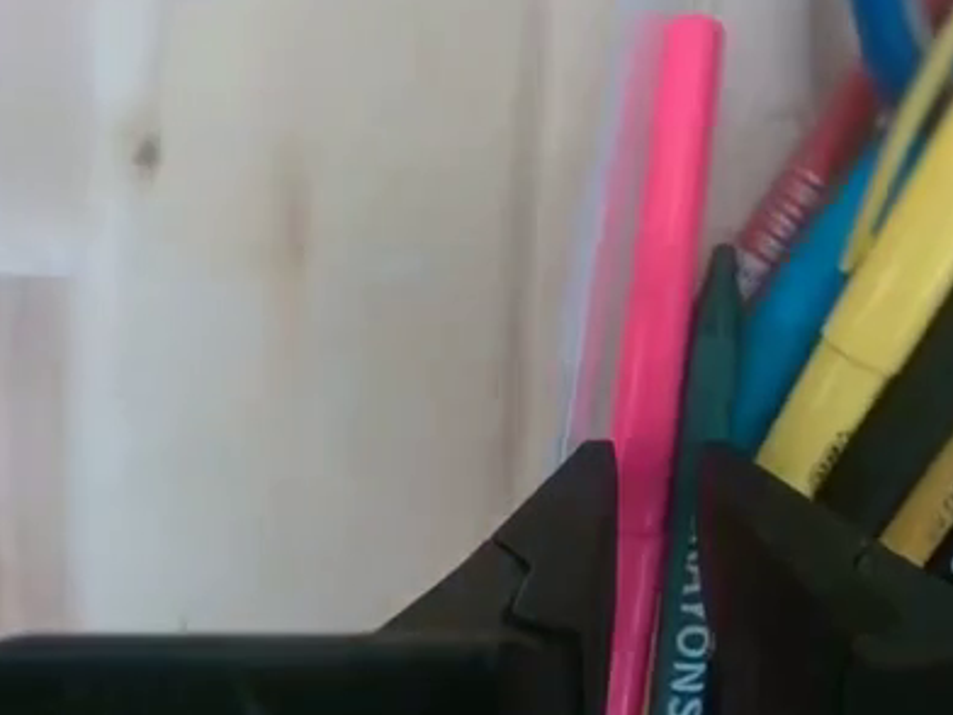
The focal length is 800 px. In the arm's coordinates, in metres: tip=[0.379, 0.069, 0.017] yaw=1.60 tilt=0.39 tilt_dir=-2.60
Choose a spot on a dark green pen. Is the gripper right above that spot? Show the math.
Dark green pen: pixel (698, 550)
Going straight down, the gripper lands at: (661, 464)
Offset right in the picture ≈ 0.007 m
Offset up in the picture ≈ -0.008 m
Picture right, in the arm's axes = (cos(yaw), sin(yaw)) = (cos(1.60), sin(1.60)) = (-0.029, 1.000)
Picture up, in the arm's axes = (-sin(yaw), cos(yaw)) = (-1.000, -0.029)
Move = offset right * picture right + offset up * picture up = 0.007 * (-0.029, 1.000) + (-0.008) * (-1.000, -0.029) = (0.008, 0.007) m
Target = tip + move = (0.379, 0.069) + (0.008, 0.007) = (0.387, 0.076) m
Length of the move = sqrt(0.008^2 + 0.007^2) = 0.011 m
Lined up (within 0.02 m)? 0.011 < 0.02, so yes
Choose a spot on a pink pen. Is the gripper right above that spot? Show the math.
Pink pen: pixel (655, 259)
Going straight down, the gripper lands at: (661, 464)
Offset right in the picture ≈ -0.001 m
Offset up in the picture ≈ 0.030 m
Picture right, in the arm's axes = (cos(yaw), sin(yaw)) = (cos(1.60), sin(1.60)) = (-0.029, 1.000)
Picture up, in the arm's axes = (-sin(yaw), cos(yaw)) = (-1.000, -0.029)
Move = offset right * picture right + offset up * picture up = -0.001 * (-0.029, 1.000) + 0.030 * (-1.000, -0.029) = (-0.030, -0.002) m
Target = tip + move = (0.379, 0.069) + (-0.030, -0.002) = (0.349, 0.067) m
Length of the move = sqrt((-0.030)^2 + (-0.002)^2) = 0.030 m
Lined up (within 0.02 m)? 0.030 >= 0.02, so no
